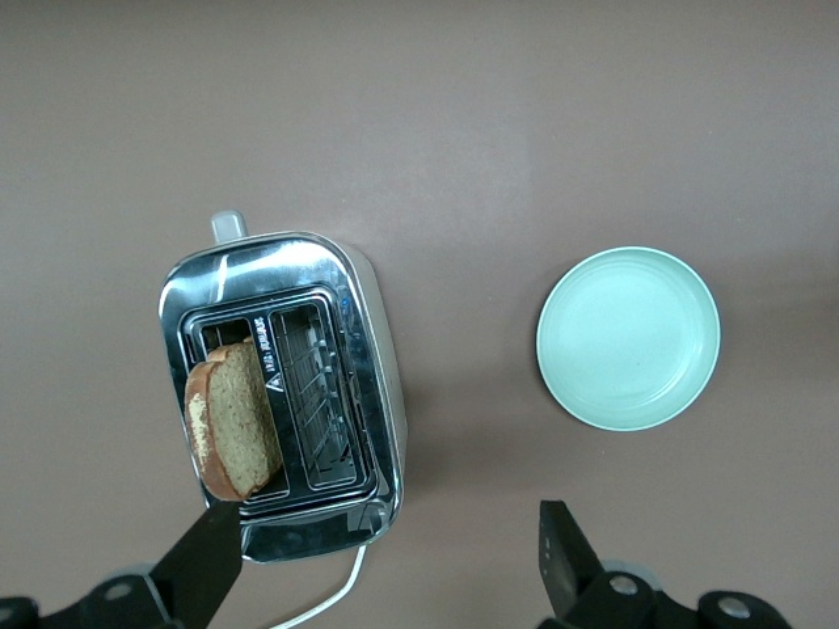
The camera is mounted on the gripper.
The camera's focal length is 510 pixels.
The toaster at pixel (374, 395): how far in front of the fingers, along the direction the hand points? Measure in cm. 21.6 cm.
How far apart sideways are the gripper tips and the toaster at pixel (374, 395), and in what direction? Measure in cm. Left 2.7 cm.
